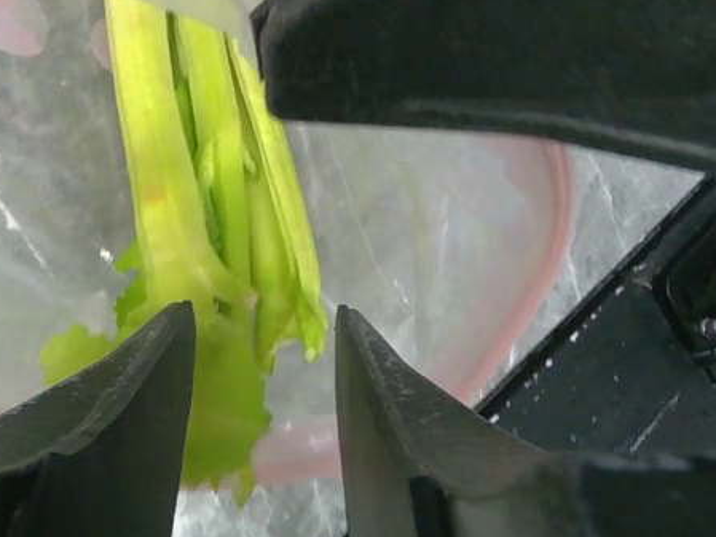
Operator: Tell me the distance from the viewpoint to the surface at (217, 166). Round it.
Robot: 0.20 metres.
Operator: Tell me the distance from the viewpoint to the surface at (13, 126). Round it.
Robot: 0.23 metres.
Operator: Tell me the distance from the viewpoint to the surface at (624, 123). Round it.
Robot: 0.07 metres.
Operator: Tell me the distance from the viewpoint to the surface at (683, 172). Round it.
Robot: 0.39 metres.
